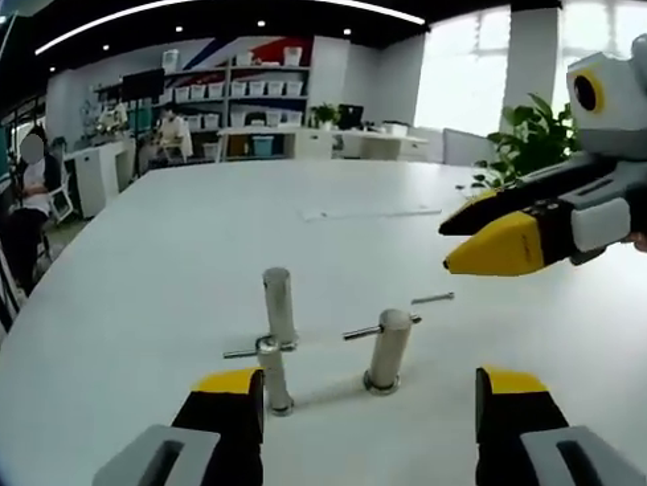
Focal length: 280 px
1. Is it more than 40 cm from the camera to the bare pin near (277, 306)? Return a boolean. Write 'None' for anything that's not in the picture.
false
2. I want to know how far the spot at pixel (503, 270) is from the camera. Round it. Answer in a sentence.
It's roughly 12 cm from the lens.
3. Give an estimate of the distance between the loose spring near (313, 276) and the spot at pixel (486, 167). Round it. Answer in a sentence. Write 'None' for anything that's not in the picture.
None
